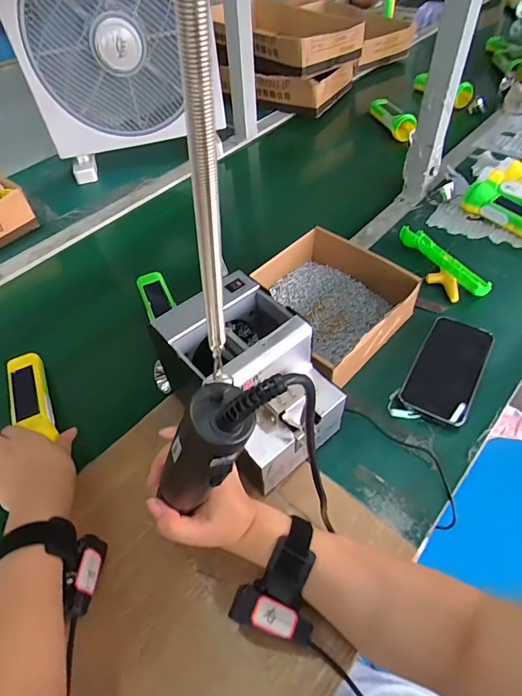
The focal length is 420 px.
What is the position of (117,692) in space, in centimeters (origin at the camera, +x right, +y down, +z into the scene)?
(-12.5, 30.0, 36.8)

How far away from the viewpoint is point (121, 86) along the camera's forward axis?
0.822 m

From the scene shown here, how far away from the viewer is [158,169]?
95.7 centimetres

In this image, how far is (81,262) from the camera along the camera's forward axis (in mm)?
917

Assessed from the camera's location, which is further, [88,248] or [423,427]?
[88,248]

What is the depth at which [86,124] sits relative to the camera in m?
0.858

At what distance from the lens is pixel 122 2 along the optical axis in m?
0.740

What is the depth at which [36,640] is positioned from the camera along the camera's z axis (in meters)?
0.299

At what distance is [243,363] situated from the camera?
1.343 ft

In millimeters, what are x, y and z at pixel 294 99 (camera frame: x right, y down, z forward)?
(80, -593, 1005)

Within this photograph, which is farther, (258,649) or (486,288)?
(486,288)

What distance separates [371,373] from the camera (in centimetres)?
55.7

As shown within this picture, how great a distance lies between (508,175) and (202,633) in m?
0.844

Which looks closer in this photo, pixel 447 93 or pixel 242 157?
pixel 447 93

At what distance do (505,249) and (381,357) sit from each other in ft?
1.032

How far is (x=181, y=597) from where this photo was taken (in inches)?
16.13

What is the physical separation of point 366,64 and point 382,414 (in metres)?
1.044

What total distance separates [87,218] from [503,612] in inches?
33.49

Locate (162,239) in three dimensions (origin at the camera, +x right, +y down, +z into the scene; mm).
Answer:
(-226, -250, 973)

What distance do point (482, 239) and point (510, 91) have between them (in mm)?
538

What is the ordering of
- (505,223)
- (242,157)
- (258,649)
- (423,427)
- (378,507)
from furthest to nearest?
(242,157), (505,223), (423,427), (378,507), (258,649)

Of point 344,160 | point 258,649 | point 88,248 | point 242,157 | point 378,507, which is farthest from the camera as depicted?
point 344,160

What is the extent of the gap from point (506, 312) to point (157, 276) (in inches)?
20.95
